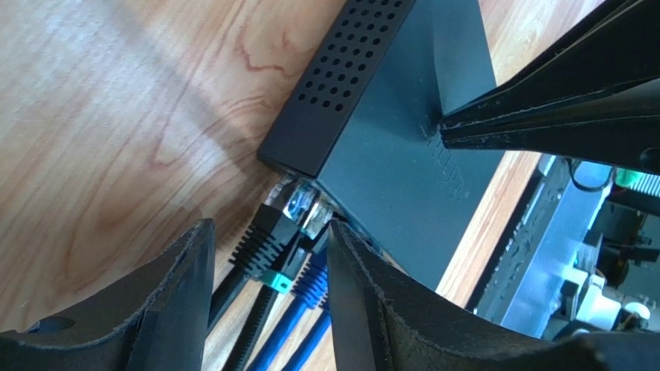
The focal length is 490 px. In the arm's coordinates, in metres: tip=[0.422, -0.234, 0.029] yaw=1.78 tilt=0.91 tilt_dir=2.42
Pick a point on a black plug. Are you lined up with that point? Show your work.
Black plug: pixel (264, 246)
Where the gripper would land if it went straight down: (265, 234)
Gap right in the picture ~ -0.001 m
Gap up in the picture ~ -0.004 m
Picture right, in the arm's axes = (cos(yaw), sin(yaw)) = (cos(1.78), sin(1.78)) = (-0.208, 0.978)
Picture up, in the arm's axes = (-sin(yaw), cos(yaw)) = (-0.978, -0.208)
Move = gap right * picture right + gap up * picture up = -0.001 * (-0.208, 0.978) + (-0.004) * (-0.978, -0.208) = (0.004, 0.000) m
Target = tip + move = (0.422, -0.234) + (0.004, 0.000) = (0.426, -0.234) m
Distance to move = sqrt(0.004**2 + 0.000**2) = 0.004 m
Lined up (within 0.02 m)? 0.004 < 0.02, so yes
